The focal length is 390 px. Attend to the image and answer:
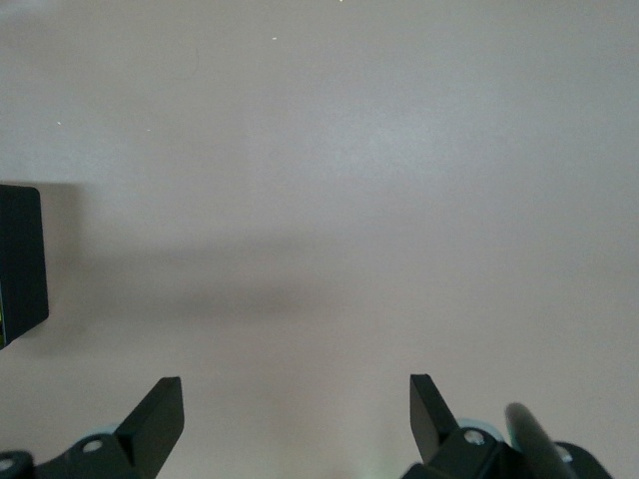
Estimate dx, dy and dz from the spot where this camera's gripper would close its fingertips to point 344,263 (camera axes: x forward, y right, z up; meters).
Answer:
(0.470, 0.048, 0.022)

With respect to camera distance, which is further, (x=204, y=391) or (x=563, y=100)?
(x=204, y=391)

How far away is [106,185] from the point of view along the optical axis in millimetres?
620

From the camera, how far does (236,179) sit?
61.6 cm

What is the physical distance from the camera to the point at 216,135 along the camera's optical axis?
1.990 ft

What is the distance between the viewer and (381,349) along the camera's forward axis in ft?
2.150

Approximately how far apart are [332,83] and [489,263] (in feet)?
1.256

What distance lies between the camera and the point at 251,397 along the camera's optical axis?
2.207 feet

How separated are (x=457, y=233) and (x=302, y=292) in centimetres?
27.2

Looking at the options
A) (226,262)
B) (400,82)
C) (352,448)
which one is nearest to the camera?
(400,82)

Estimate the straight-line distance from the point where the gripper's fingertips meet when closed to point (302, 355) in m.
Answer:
0.515

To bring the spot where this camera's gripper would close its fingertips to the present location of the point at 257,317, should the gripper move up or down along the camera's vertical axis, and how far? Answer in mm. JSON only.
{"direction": "down", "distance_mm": 70}

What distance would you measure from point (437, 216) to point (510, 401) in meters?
0.353

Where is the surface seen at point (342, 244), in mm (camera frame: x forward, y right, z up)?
(630, 34, -6)

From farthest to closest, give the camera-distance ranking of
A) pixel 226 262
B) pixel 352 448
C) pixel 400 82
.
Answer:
pixel 352 448 > pixel 226 262 > pixel 400 82

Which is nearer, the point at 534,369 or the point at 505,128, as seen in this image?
the point at 505,128

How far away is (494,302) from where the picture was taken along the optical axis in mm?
640

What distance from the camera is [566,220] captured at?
618 mm

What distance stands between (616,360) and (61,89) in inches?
39.89

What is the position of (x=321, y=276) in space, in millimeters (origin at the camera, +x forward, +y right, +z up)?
(638, 0, -59)

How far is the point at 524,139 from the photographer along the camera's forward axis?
23.63 inches

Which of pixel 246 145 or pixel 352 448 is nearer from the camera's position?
pixel 246 145

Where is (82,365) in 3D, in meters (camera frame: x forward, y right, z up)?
(0.668, -0.418, -0.218)

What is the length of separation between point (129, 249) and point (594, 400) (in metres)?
0.835

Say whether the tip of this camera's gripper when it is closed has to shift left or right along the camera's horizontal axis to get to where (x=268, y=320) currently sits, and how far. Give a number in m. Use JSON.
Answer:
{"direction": "left", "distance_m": 0.080}

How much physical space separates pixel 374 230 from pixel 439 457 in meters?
0.531

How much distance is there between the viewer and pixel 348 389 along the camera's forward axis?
66.8 centimetres
